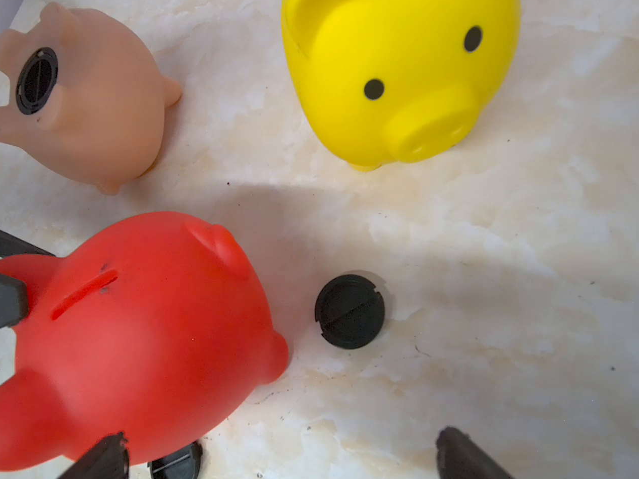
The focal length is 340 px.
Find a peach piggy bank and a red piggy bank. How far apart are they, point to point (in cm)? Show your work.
Peach piggy bank: at (80, 95), depth ~ 21.7 cm
Red piggy bank: at (143, 335), depth ~ 12.2 cm
Gap across the image ~ 14.6 cm
Depth gap = 21.7 - 12.2 = 9.5 cm
Distance = sqrt(gap across the image**2 + depth gap**2) = sqrt(14.6**2 + 9.5**2) = 17.4 cm
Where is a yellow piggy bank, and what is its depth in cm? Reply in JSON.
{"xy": [401, 57], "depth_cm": 12.8}
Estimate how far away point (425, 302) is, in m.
0.175
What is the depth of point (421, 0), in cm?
12.1
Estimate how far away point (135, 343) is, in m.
0.122
